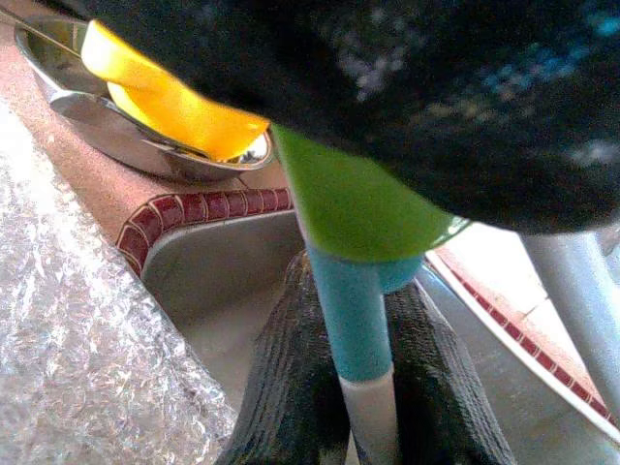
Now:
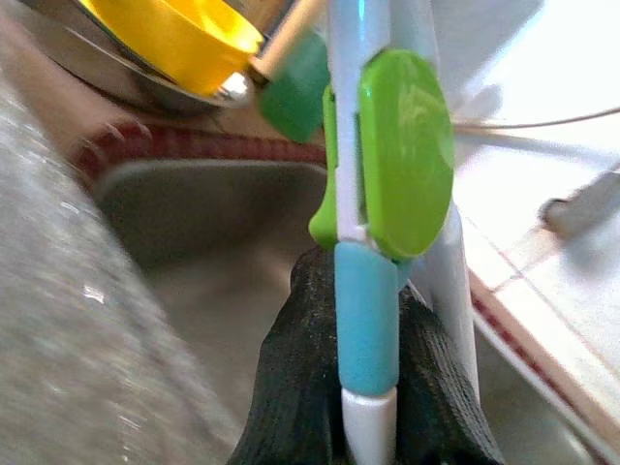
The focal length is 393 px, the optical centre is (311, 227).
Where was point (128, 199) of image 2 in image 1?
[168, 266]
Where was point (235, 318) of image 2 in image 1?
hidden
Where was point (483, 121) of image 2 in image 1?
hidden
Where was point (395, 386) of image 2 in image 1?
on the gripper
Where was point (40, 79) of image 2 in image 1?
[87, 170]
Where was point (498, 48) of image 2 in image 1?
hidden
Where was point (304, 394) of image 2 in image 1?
on the gripper
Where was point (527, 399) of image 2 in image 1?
[573, 423]
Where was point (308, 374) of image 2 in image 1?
on the gripper
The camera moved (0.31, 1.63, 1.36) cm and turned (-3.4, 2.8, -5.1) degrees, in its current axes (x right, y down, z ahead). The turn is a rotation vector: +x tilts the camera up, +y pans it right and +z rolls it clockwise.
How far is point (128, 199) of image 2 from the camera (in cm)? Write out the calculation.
Same point in image 1: (168, 266)
Lens distortion: small
With the camera's turn undone = (168, 266) rotated by (3.4, -2.8, 5.1) degrees = (144, 229)
Parallax in y = 229 - 199 = 30 px
Pixels from centre = 229 - 227 = 2 px
Depth = (focal length * move down - pixels from centre * move ahead) / parallax = (393 * 1.63 - 2 * 1.36) / 30 = (640.59 - 2.72) / 30 = 637.87 / 30 = 21.3 cm
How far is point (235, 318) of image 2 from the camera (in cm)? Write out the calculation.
Same point in image 1: hidden, so can't triangulate
Estimated depth ≈ 38.4 cm
